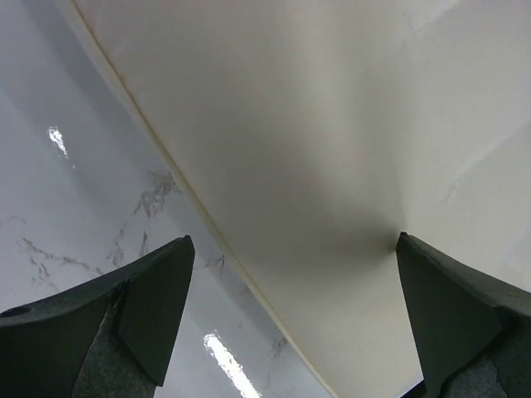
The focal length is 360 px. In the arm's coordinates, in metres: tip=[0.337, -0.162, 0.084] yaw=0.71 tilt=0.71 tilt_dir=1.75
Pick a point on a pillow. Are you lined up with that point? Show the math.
Pillow: at (365, 115)
Going straight down, the gripper lands at: (280, 232)
Offset right in the picture ~ 0.034 m
Offset up in the picture ~ 0.051 m
Picture right, in the arm's axes = (cos(yaw), sin(yaw)) = (cos(0.71), sin(0.71)) = (0.758, 0.652)
Picture up, in the arm's axes = (-sin(yaw), cos(yaw)) = (-0.652, 0.758)
Move = offset right * picture right + offset up * picture up = 0.034 * (0.758, 0.652) + 0.051 * (-0.652, 0.758) = (-0.007, 0.061) m
New position = tip + move = (0.337, -0.162) + (-0.007, 0.061) = (0.330, -0.101) m
Length of the move = sqrt((-0.007)**2 + 0.061**2) = 0.061 m
Lined up (within 0.02 m)? 0.061 >= 0.02, so no
